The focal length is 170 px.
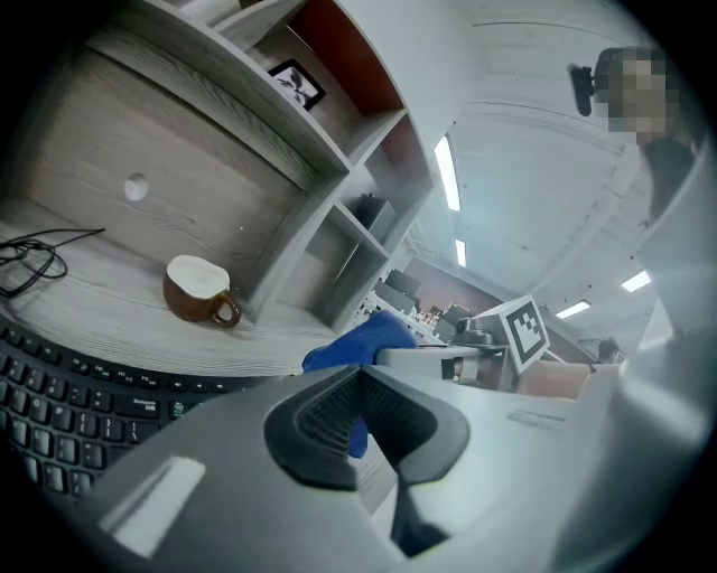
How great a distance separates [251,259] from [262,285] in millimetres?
91

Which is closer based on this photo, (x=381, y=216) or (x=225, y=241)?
(x=225, y=241)

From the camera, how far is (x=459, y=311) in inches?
91.21

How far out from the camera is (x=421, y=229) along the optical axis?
4.363 metres

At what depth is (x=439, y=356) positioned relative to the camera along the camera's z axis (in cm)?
13.8

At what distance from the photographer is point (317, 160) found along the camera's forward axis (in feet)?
0.945

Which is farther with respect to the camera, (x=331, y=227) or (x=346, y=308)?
(x=346, y=308)

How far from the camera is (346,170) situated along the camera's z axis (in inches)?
10.76

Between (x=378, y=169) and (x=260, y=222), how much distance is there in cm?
38.0

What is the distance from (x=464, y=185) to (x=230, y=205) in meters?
2.992

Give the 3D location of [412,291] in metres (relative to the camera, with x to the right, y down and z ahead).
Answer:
(0.908, 0.129, 2.727)

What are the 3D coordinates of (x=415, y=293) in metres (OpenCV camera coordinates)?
(0.939, 0.165, 2.703)

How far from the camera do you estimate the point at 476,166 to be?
169.0 centimetres

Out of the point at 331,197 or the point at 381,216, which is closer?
the point at 331,197

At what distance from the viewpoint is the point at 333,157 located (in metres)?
0.251

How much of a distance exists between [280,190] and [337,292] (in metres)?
0.340

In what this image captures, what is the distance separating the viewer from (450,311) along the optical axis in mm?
2362
